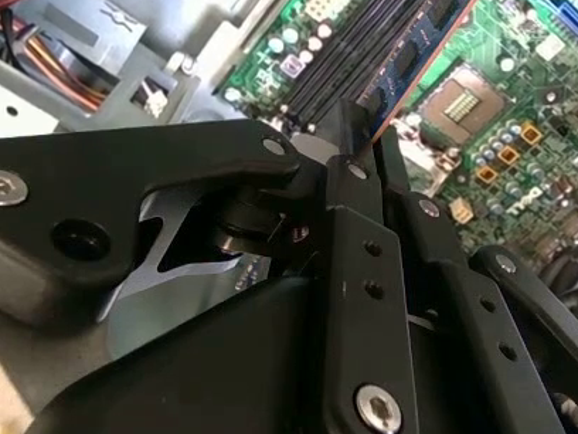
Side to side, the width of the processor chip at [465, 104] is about 3.9 cm.
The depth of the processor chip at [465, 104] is 33.6 cm.
